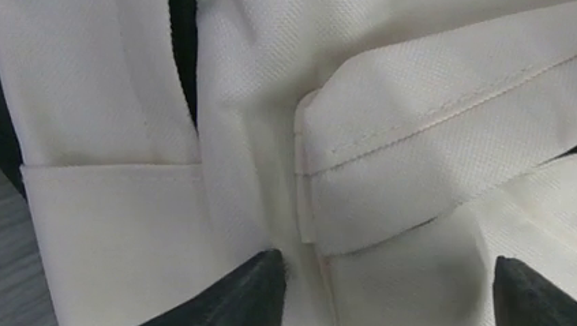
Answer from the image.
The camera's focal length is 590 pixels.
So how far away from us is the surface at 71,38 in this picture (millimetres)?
150 mm

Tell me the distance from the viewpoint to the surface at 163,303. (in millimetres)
167 mm

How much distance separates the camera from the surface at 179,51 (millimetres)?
136 mm

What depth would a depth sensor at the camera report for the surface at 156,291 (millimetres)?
166 mm

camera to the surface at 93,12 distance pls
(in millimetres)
146 mm

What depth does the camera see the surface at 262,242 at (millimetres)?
141 mm

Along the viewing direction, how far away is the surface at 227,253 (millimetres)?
148 mm

